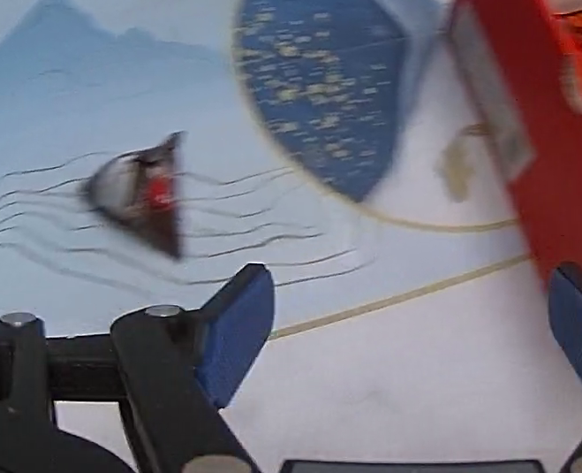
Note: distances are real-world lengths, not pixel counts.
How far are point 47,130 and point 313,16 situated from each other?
17.1 cm

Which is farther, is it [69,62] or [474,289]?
[69,62]

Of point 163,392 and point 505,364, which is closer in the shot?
point 163,392

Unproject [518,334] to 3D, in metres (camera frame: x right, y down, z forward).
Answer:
(0.114, 0.053, 0.322)

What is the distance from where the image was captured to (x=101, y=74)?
1.198ft

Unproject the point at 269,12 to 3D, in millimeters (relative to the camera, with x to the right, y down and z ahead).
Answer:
(-15, -133, 381)

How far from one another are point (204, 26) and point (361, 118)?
0.110 m

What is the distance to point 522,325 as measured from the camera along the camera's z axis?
0.323 meters

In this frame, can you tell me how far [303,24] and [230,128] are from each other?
0.265ft

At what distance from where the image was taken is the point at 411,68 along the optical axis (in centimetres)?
37.0

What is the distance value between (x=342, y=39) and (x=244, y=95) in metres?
0.069

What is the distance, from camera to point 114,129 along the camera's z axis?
355 mm

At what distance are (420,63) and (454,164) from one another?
0.067 m

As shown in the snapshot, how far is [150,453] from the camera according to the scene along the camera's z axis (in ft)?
0.248

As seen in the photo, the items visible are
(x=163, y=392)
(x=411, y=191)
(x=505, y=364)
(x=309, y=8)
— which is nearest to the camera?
(x=163, y=392)

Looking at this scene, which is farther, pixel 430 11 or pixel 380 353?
pixel 430 11

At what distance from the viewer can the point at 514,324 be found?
323 millimetres

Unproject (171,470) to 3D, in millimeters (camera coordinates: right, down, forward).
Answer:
(-14, 26, 69)

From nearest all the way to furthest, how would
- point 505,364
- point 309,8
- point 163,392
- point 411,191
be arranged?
point 163,392, point 505,364, point 411,191, point 309,8

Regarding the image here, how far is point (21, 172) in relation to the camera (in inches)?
13.58

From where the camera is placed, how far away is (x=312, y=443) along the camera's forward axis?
12.00 inches

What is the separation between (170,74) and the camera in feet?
1.202

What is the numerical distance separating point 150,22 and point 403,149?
0.553 feet
